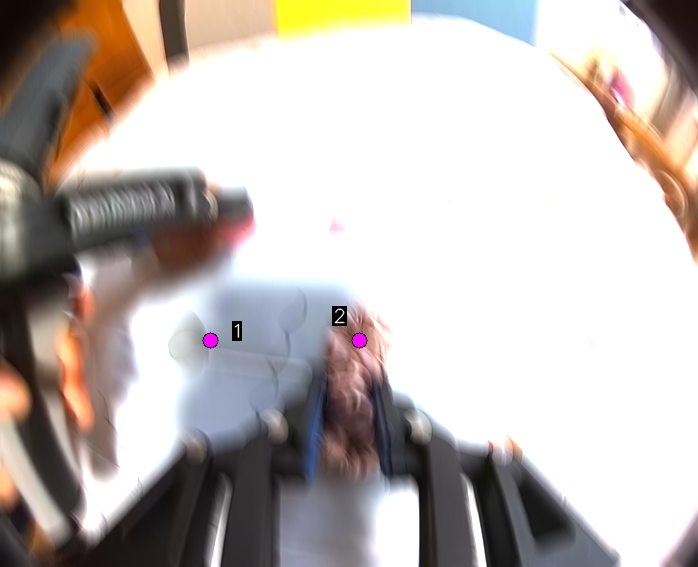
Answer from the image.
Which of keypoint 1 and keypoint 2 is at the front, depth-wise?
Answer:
keypoint 2
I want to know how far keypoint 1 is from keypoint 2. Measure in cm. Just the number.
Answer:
8.3
